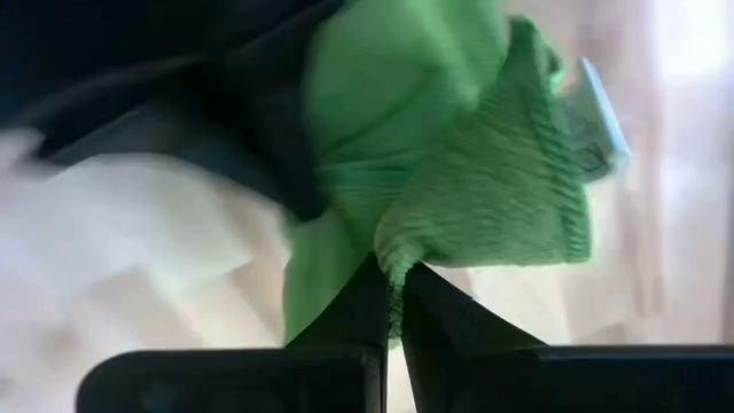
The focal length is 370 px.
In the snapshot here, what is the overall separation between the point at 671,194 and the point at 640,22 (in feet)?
0.284

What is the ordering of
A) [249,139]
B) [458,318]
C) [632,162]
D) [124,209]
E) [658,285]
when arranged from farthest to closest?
[658,285] > [632,162] > [124,209] > [249,139] > [458,318]

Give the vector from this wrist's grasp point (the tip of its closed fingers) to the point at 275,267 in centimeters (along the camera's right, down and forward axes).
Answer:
(-5.1, 0.9, 6.0)

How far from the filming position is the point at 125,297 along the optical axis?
165mm

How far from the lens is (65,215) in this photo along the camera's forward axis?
0.481ft

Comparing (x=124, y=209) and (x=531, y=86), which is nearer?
(x=531, y=86)

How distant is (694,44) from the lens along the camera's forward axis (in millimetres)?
153

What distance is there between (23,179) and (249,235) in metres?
0.085

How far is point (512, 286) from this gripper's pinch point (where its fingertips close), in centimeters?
10.8

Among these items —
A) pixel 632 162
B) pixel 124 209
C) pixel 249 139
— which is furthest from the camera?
pixel 632 162

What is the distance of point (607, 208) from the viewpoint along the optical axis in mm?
181

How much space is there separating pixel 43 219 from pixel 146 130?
0.347ft

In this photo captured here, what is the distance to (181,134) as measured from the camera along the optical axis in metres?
0.086

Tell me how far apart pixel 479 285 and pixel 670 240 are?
0.343 feet

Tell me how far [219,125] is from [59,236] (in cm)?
11.1

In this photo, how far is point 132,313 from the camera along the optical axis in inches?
6.63

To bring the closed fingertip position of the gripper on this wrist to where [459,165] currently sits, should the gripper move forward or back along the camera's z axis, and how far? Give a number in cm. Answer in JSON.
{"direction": "back", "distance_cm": 2.3}

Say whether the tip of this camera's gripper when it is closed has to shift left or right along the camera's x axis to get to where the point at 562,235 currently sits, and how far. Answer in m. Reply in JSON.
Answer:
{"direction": "right", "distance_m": 0.033}

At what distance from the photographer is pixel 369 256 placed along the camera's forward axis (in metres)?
0.100

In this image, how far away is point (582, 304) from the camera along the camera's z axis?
20.5 cm

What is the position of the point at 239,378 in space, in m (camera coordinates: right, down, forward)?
(-0.012, 0.016, 0.034)

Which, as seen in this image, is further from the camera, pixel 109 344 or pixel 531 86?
pixel 109 344

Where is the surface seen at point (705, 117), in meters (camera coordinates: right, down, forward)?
(0.155, -0.040, 0.168)

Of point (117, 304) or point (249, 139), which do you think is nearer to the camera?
point (249, 139)

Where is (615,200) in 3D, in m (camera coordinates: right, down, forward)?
(0.121, -0.003, 0.180)

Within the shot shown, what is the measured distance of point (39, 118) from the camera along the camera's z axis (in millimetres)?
69

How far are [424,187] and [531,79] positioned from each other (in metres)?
0.033
